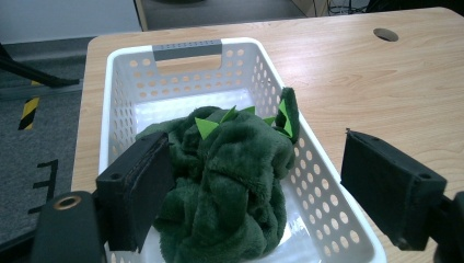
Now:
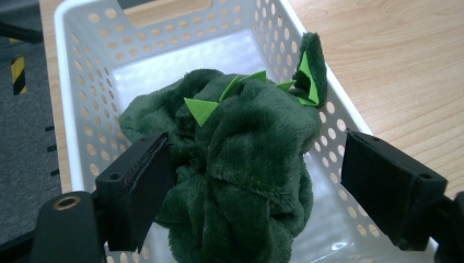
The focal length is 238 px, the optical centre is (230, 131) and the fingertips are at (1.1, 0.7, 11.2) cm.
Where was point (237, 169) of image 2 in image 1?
[228, 162]
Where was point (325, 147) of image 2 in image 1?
[298, 178]
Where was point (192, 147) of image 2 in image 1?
[193, 160]
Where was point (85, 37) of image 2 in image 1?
[123, 76]
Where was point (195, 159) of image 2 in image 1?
[194, 169]
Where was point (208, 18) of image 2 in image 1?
[216, 76]
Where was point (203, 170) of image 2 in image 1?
[199, 178]
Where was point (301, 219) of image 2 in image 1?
[275, 231]
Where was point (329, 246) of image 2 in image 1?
out of view
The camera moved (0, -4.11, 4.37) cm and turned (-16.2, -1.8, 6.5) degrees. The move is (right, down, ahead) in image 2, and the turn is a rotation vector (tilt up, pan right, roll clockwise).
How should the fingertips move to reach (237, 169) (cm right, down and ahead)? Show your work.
In image 1: (228, 162)
Lens distortion: small
With the camera's turn undone = (228, 162) rotated by (16.2, 1.8, -6.5) degrees = (235, 94)
Parallax in y = 94 - 169 = -75 px
Pixels from centre = 94 - 131 = -37 px
Depth = (focal length * move down - pixels from centre * move ahead) / parallax = (238 * (-4.11) - (-37) * 4.37) / (-75) = (-978.18 - (-161.69)) / (-75) = -816.49 / (-75) = 10.9 cm
Right of the camera = (x - centre x) * depth / focal length = (237 - 230) * 10.9 / 238 = 0.3 cm
Down from the camera = (y - centre y) * depth / focal length = (169 - 131) * 10.9 / 238 = 1.7 cm
Offset = (right, down, depth) - fingertips = (0.3, 1.7, 10.9) - (1.1, 0.7, 11.2) = (-0.8, 1.0, -0.3) cm
Between the fingers? yes
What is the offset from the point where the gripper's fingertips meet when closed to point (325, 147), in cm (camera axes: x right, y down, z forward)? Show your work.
In image 1: (298, 178)
Lens distortion: small
With the camera's turn undone = (298, 178) rotated by (16.2, 1.8, -6.5) degrees = (306, 102)
Parallax in y = 102 - 147 = -45 px
Pixels from centre = 102 - 131 = -29 px
Depth = (focal length * move down - pixels from centre * move ahead) / parallax = (238 * (-4.11) - (-29) * 4.37) / (-45) = (-978.18 - (-126.73)) / (-45) = -851.45 / (-45) = 18.9 cm
Right of the camera = (x - centre x) * depth / focal length = (325 - 230) * 18.9 / 238 = 7.5 cm
Down from the camera = (y - centre y) * depth / focal length = (147 - 131) * 18.9 / 238 = 1.3 cm
Offset = (right, down, depth) - fingertips = (7.5, 1.3, 18.9) - (1.1, 0.7, 11.2) = (6.4, 0.6, 7.7) cm
Between the fingers? no
